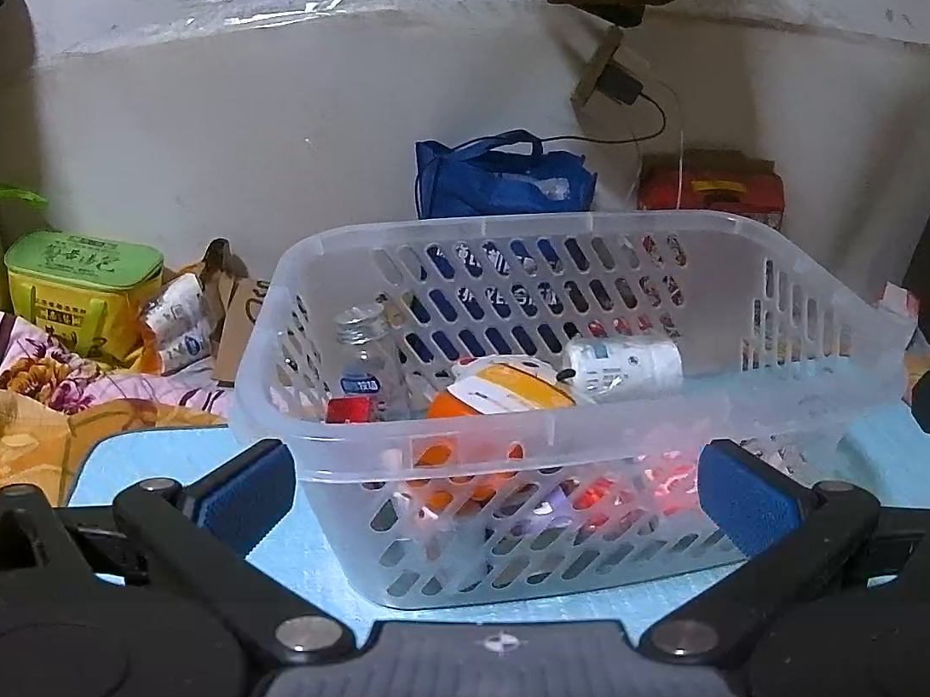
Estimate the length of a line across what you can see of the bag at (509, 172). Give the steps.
Real size ≈ 26.2 cm
Endpoints: (417, 177), (587, 169)
Apparent size = √((587 - 417)² + (177 - 169)²) = 170 px
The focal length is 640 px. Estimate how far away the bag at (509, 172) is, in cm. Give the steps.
Distance = focal length × real size / apparent size = 640 × 26.2 / 170 = 98.6 cm
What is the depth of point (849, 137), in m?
1.042
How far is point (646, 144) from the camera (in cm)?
102.1
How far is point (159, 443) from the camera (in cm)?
36.9
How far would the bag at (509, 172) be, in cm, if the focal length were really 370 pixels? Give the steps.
Distance = focal length × real size / apparent size = 370 × 26.2 / 170 = 57.0 cm
